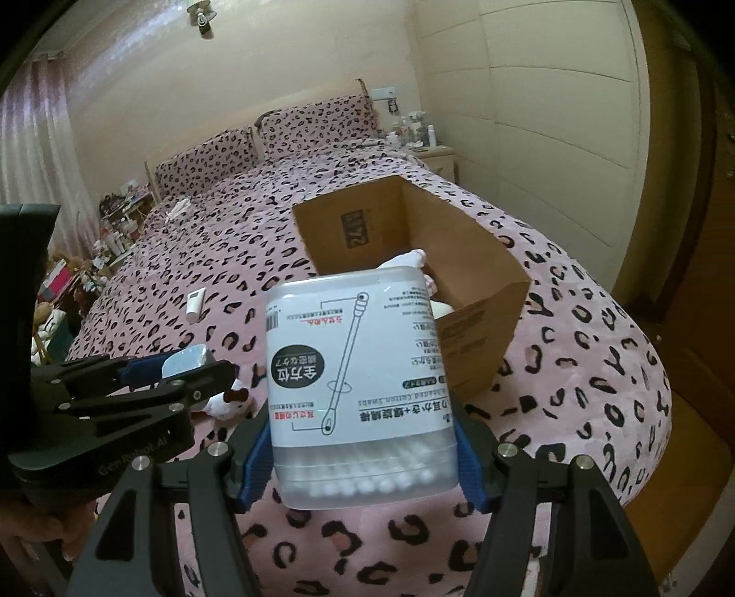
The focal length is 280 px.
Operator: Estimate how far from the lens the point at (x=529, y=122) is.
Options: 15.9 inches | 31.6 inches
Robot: 31.6 inches
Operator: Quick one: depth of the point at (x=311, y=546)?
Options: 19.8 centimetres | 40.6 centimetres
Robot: 19.8 centimetres
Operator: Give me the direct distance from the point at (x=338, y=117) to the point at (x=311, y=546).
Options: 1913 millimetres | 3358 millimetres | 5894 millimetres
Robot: 1913 millimetres
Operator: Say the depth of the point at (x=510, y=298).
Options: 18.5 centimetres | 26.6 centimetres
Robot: 18.5 centimetres
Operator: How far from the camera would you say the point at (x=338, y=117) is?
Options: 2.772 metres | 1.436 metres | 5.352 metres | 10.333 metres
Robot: 1.436 metres
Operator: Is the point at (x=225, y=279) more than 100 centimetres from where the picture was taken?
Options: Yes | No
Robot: No
